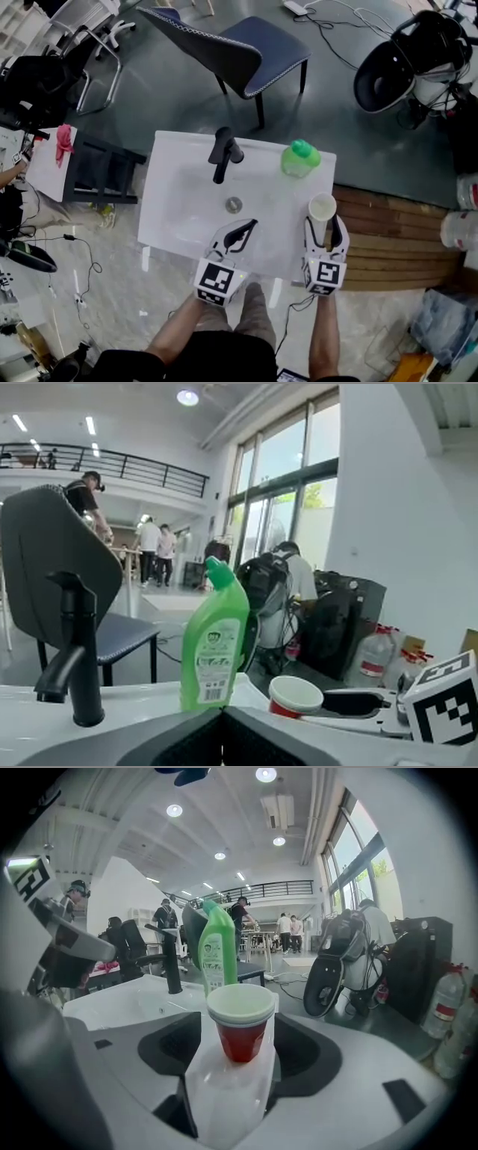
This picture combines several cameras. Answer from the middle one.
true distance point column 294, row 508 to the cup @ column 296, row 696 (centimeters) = 355.3
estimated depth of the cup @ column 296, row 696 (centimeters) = 22.6
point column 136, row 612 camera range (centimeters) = 216.0
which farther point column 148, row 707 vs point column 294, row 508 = point column 294, row 508
